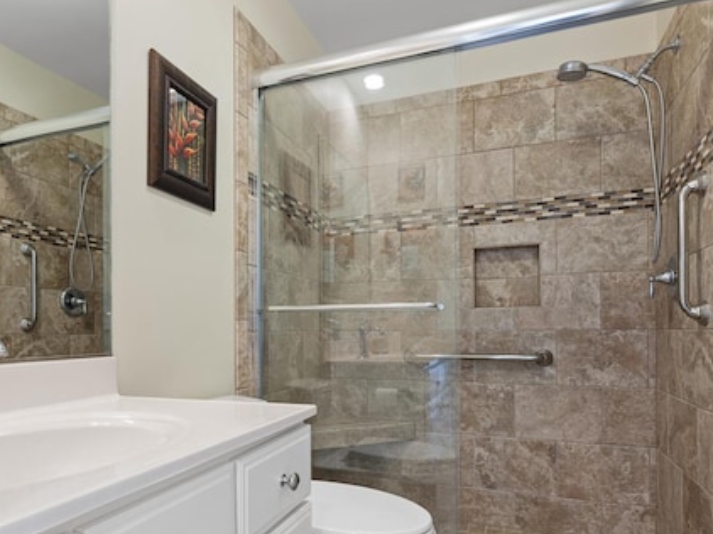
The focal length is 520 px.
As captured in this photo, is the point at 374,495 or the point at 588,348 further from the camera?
the point at 588,348

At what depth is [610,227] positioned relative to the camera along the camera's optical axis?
259 centimetres

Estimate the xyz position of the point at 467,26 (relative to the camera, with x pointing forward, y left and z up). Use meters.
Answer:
(1.94, -0.38, 0.83)

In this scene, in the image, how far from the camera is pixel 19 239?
1063 mm

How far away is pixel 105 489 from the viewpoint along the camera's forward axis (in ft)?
1.65

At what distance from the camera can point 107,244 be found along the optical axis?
1274mm

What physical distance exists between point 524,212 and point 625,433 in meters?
1.14

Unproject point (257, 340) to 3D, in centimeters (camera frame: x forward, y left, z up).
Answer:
(202, 39, -29)

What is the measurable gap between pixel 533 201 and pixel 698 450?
1.32 m

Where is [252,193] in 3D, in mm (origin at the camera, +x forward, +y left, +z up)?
(2066, 416, 286)

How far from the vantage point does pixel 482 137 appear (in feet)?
9.29

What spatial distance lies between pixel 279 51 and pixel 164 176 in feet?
3.80

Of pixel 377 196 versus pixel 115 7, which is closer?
pixel 115 7

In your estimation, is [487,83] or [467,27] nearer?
[467,27]

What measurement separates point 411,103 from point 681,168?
105cm

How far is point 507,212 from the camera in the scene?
274cm

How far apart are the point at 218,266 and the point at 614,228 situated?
1864 mm

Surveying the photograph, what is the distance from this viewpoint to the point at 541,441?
2575mm

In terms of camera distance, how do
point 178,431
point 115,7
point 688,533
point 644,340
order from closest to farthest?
point 178,431 → point 115,7 → point 688,533 → point 644,340

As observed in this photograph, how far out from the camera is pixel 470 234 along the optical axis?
2784 mm

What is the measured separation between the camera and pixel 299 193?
216 cm

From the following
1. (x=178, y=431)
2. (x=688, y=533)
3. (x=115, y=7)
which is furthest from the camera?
(x=688, y=533)

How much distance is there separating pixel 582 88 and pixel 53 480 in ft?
9.21
